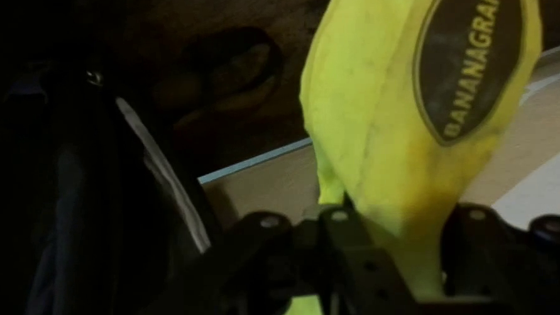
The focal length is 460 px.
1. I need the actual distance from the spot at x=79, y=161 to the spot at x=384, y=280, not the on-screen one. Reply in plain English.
The direct distance between the spot at x=79, y=161 and the spot at x=384, y=280 works out to 22.2 cm.
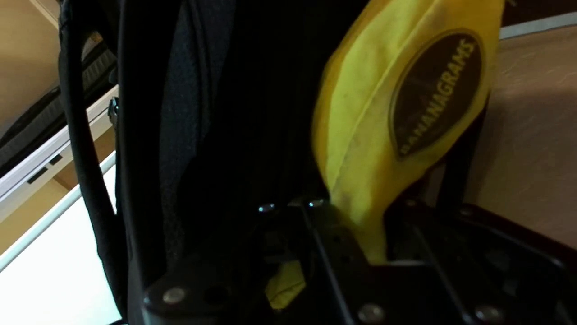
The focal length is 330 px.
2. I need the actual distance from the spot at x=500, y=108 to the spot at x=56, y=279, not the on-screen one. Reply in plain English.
The direct distance between the spot at x=500, y=108 and the spot at x=56, y=279 works out to 57.9 cm.
